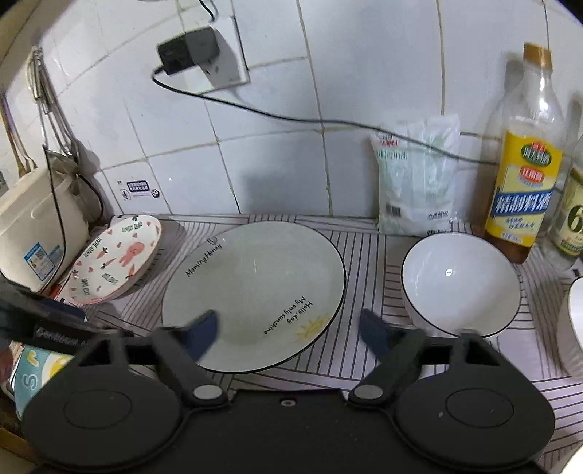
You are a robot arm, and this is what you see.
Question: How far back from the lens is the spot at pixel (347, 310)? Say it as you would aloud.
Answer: two hundred sixty-seven millimetres

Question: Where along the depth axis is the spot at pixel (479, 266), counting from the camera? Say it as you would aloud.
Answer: two hundred eighteen millimetres

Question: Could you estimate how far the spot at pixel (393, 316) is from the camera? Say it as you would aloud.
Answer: two hundred fifty millimetres

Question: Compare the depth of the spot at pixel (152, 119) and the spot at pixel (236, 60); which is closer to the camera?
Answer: the spot at pixel (236, 60)

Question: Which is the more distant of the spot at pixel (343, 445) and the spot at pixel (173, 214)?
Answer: the spot at pixel (173, 214)

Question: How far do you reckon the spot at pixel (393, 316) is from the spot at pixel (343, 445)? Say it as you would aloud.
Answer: two hundred thirty-one millimetres

